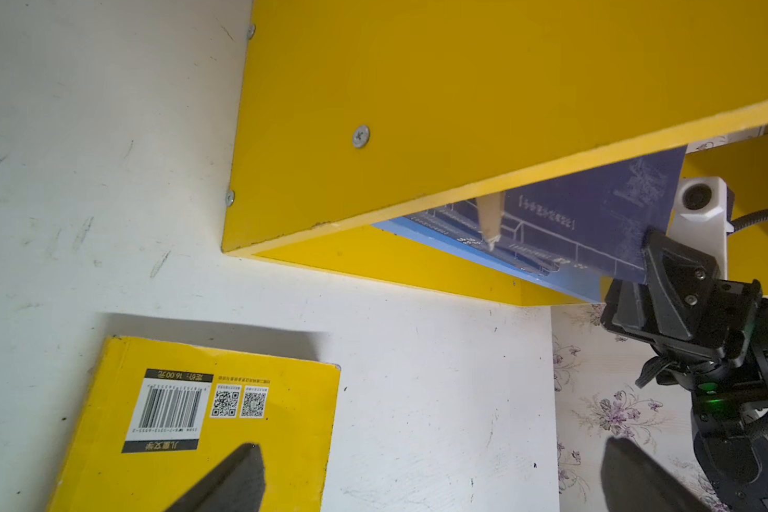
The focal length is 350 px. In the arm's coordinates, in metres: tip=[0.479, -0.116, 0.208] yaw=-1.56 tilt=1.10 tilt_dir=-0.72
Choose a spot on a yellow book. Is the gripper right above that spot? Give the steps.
Yellow book: at (181, 401)
Where the gripper would land: (179, 409)
Gap right in the image: about 0.000 m
Gap up in the image: about 0.004 m
Image right, in the arm's axes = (cos(yaw), sin(yaw)) = (cos(-1.56), sin(-1.56)) = (0.011, -1.000)
Image up, in the arm's axes = (-sin(yaw), cos(yaw)) = (1.000, 0.011)
Move = gap right * image right + gap up * image up = 0.000 * (0.011, -1.000) + 0.004 * (1.000, 0.011) = (0.004, 0.000) m
Target = tip + move = (0.479, -0.116) + (0.004, 0.000) = (0.483, -0.116) m
Length of the move = sqrt(0.004^2 + 0.000^2) = 0.004 m
Lined up (within 0.02 m)? 0.004 < 0.02, so yes
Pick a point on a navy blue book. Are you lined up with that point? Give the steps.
Navy blue book: at (577, 221)
Where the gripper would land: (179, 409)
Gap right in the image: about 0.113 m
Gap up in the image: about 0.096 m
Image right, in the arm's axes = (cos(yaw), sin(yaw)) = (cos(-1.56), sin(-1.56)) = (0.011, -1.000)
Image up, in the arm's axes = (-sin(yaw), cos(yaw)) = (1.000, 0.011)
Move = gap right * image right + gap up * image up = 0.113 * (0.011, -1.000) + 0.096 * (1.000, 0.011) = (0.097, -0.112) m
Target = tip + move = (0.479, -0.116) + (0.097, -0.112) = (0.576, -0.228) m
Length of the move = sqrt(0.097^2 + (-0.112)^2) = 0.148 m
Lined up (within 0.02 m)? 0.148 >= 0.02, so no
